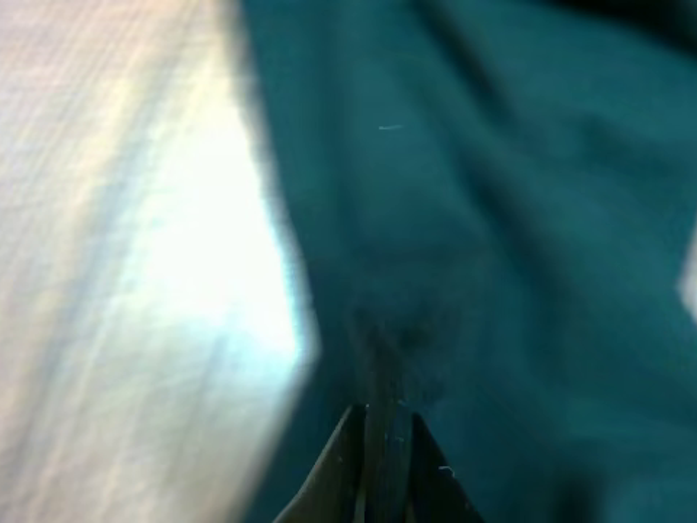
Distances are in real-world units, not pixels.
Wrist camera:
Q1. From the spot at [619, 467], how far is the spot at [461, 408]?
A1. Approximately 4.7 centimeters.

Q2. Quick one: depth of the spot at [241, 438]?
A2. Approximately 15.3 centimeters.

Q3. Which of the spot at [619, 467] or the spot at [318, 487] is the shorter distance from the camera?
A3. The spot at [318, 487].

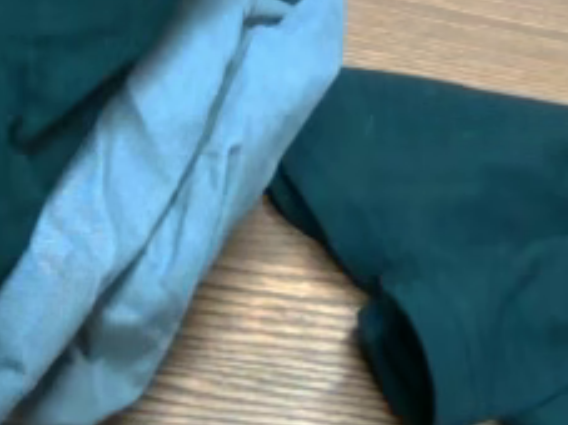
Q4. From the spot at [211, 216], how far is the spot at [471, 313]?
A4. Approximately 9.3 centimeters.

Q5. Quick one: depth of the spot at [231, 101]?
A5. Approximately 22.7 centimeters.

Q6. Which of the spot at [211, 216] or the spot at [444, 333] is the shorter distance from the camera?
A6. The spot at [211, 216].

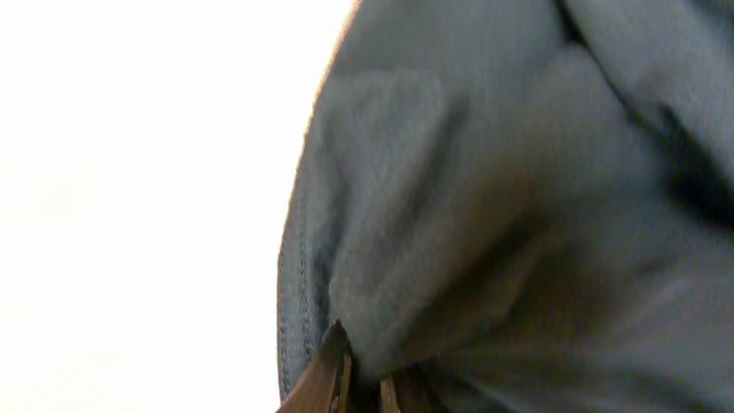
Q7. From the spot at [278, 76], how far is the spot at [151, 389]?
A7. Approximately 20.2 centimeters.

Q8. Quick one: depth of the spot at [117, 304]?
A8. Approximately 22.9 centimeters.

